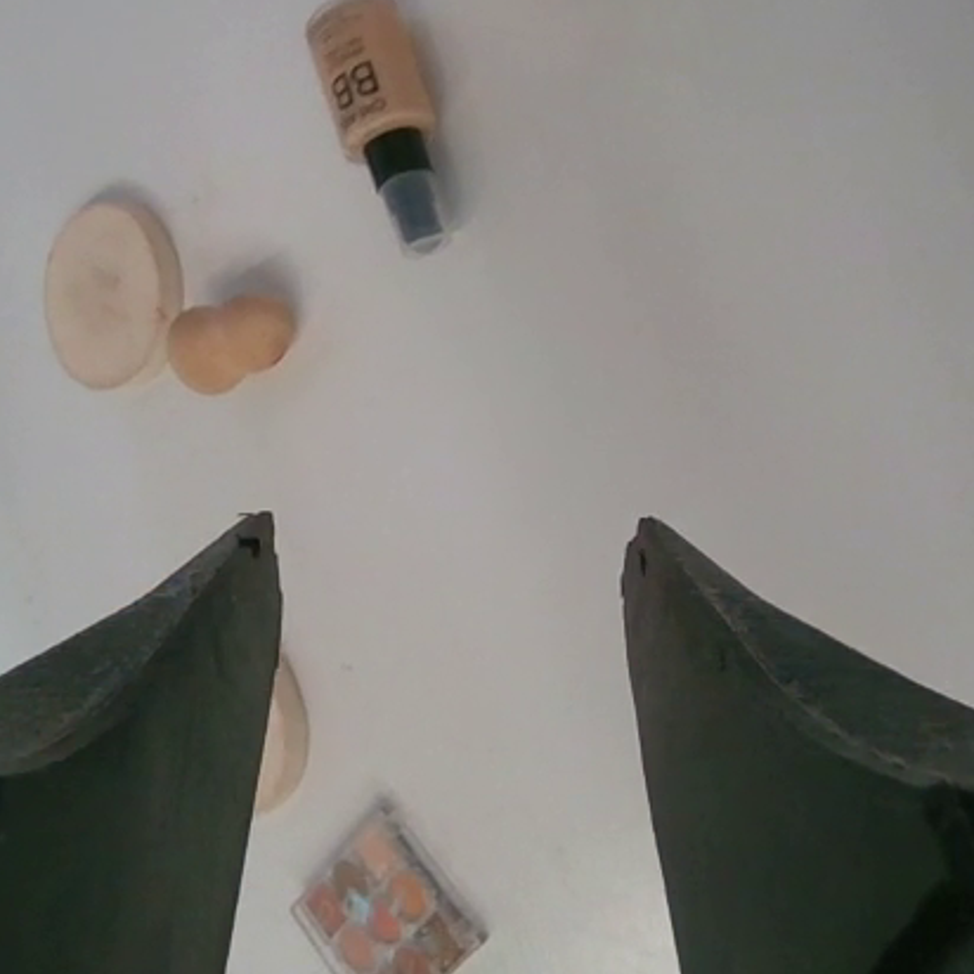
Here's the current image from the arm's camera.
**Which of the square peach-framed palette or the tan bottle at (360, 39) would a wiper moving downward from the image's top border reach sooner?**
the tan bottle

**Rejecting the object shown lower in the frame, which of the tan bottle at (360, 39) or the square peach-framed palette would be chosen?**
the tan bottle

